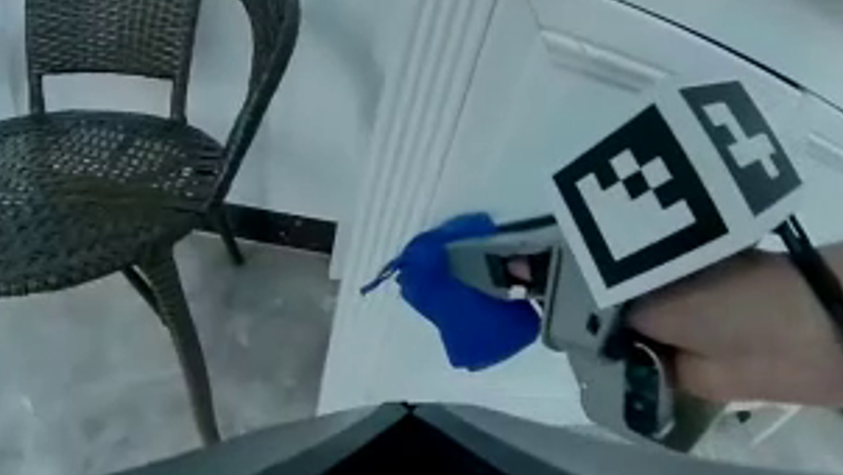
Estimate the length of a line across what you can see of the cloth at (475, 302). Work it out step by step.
Physical size ≈ 10.7 cm
Endpoints: (413, 240), (520, 347)
Size in the image = √((520 − 413)² + (347 − 240)²) = 151 px
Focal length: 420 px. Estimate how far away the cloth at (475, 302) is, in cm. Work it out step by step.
Distance from the camera = focal length × physical size ÷ size in the image = 420 × 10.7 ÷ 151 = 29.8 cm
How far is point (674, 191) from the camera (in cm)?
13.1
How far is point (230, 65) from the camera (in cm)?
63.9
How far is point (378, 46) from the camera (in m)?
0.722
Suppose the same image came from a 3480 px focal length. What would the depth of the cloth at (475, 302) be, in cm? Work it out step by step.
Distance from the camera = focal length × physical size ÷ size in the image = 3480 × 10.7 ÷ 151 = 246.6 cm
